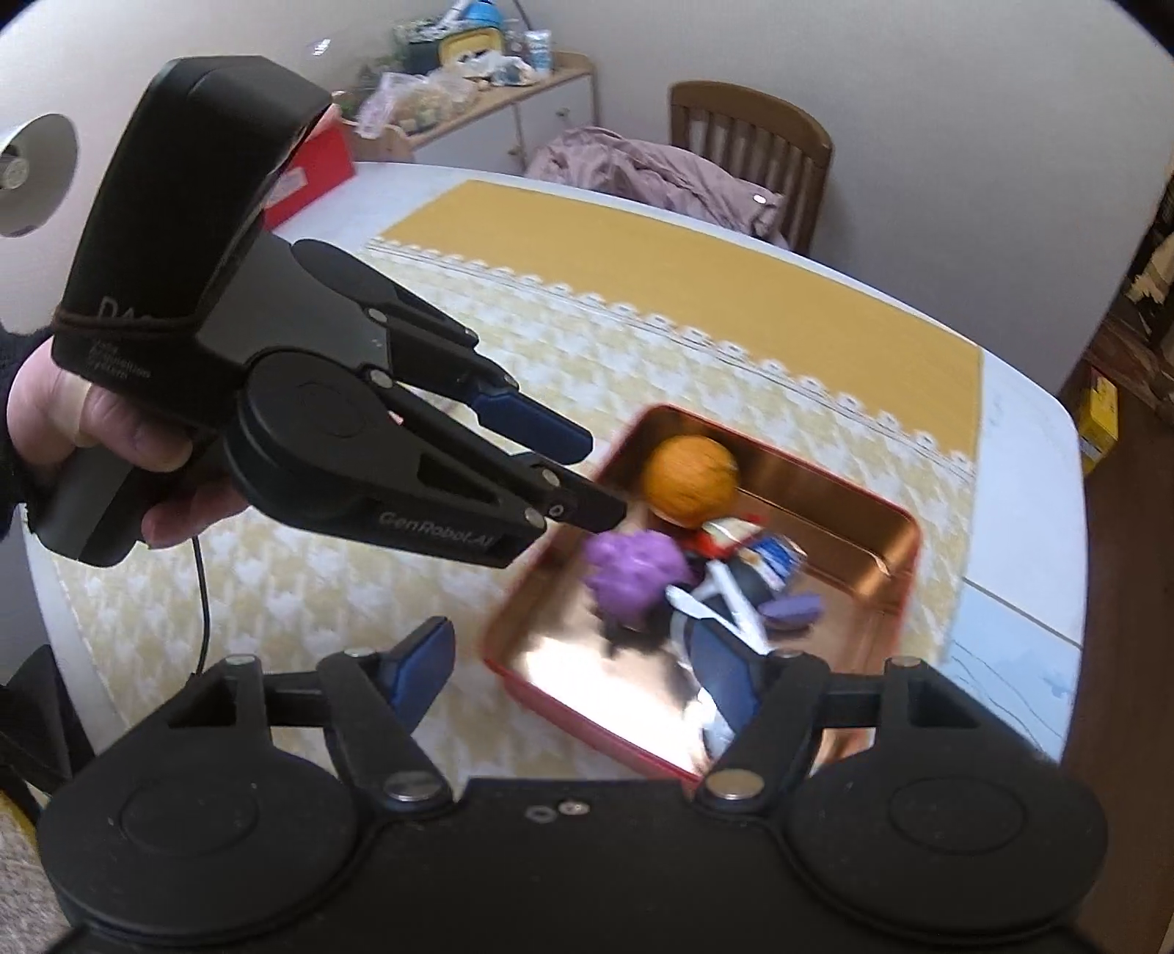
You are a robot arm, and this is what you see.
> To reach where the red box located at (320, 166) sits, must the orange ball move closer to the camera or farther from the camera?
farther
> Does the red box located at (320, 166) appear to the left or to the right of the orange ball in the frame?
left
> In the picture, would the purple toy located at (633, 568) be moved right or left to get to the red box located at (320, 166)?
left
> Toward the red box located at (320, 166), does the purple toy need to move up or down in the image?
up
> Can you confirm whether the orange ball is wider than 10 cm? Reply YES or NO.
NO
